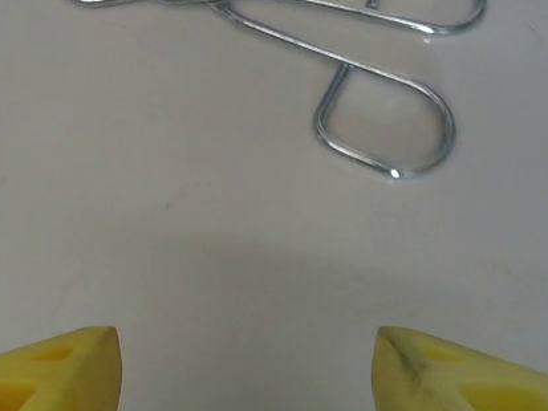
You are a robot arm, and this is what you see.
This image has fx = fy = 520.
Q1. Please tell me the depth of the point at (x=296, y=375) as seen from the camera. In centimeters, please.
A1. 14.7 cm

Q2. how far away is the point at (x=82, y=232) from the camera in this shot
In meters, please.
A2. 0.161 m

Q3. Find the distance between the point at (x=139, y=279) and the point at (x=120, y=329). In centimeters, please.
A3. 1.5 cm

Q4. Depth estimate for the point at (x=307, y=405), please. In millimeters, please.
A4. 144 mm

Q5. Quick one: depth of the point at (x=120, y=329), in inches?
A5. 5.9 in

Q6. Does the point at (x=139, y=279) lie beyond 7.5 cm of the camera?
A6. Yes

